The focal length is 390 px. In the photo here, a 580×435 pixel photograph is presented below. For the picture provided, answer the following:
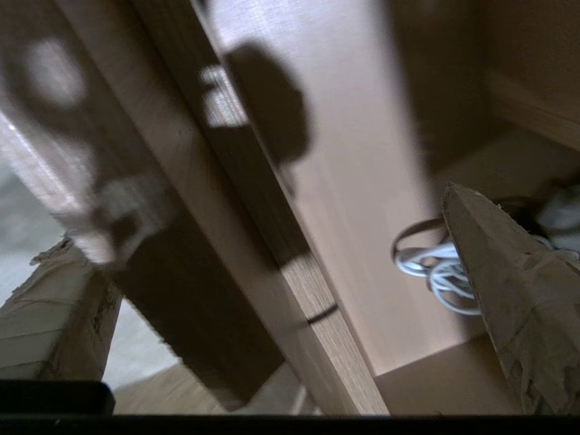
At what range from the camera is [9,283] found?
1.971 feet

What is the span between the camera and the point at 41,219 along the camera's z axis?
1.844ft

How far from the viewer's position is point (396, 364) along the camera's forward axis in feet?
1.444

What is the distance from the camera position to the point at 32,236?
571mm
